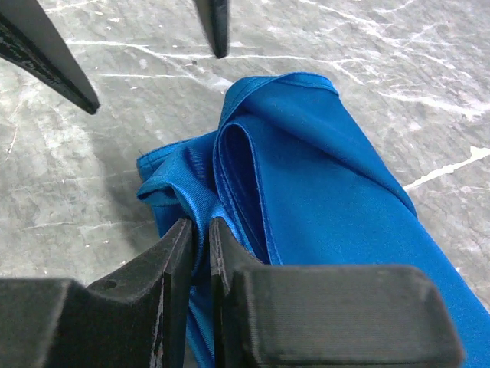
| the blue napkin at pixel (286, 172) L-R distance from jaws (mm) | 45 to the right |
| fingertip plane to the blue napkin (mm) | 39 |
